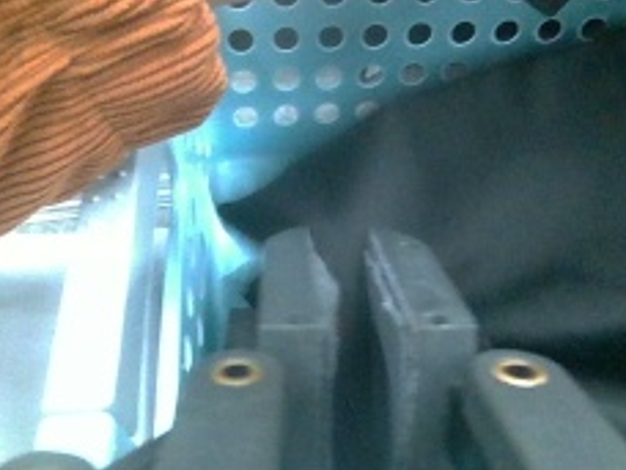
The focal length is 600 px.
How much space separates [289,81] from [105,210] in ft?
0.365

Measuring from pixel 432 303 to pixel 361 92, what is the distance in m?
0.150

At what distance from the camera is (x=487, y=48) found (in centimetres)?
21.2

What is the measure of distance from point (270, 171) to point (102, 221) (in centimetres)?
11.6

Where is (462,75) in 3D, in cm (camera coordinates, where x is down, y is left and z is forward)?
(-5.7, -5.3, 21.5)

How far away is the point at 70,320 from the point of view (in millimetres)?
102

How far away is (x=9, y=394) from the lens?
18.7 cm

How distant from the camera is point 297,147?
9.11 inches

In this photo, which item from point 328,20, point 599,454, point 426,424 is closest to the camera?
point 599,454

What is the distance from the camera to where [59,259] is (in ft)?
0.723

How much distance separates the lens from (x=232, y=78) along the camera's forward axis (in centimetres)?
20.9

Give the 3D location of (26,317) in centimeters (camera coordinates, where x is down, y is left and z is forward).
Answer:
(2.9, 10.1, 20.5)

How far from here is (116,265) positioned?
107mm

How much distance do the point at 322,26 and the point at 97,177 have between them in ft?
0.352

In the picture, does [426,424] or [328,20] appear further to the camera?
[328,20]

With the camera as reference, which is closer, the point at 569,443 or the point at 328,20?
the point at 569,443

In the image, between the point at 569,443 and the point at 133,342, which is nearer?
the point at 569,443

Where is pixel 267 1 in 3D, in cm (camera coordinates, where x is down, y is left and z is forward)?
(-7.5, 1.5, 19.2)

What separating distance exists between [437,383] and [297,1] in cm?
15.2

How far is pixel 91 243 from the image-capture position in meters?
0.114

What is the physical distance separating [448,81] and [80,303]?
0.522ft

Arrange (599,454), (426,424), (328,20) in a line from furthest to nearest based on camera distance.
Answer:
(328,20), (426,424), (599,454)

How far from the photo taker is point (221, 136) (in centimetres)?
22.2
